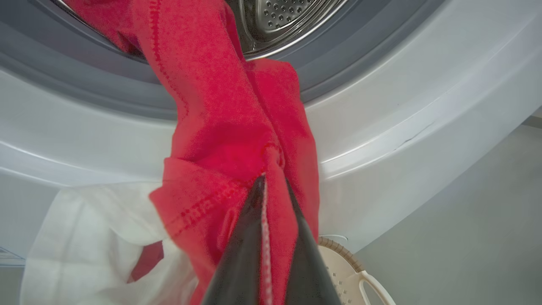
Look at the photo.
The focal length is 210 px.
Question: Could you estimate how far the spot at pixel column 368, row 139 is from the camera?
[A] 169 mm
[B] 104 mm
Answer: A

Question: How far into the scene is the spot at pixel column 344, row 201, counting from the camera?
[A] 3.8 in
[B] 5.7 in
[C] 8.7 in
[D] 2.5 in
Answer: C

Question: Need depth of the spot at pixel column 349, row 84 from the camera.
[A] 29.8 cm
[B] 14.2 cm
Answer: B

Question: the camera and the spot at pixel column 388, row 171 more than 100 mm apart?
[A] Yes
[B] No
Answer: A

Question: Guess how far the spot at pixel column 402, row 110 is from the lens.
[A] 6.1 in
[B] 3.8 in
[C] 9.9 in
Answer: A

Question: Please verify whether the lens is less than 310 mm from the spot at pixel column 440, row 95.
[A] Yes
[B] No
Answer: A

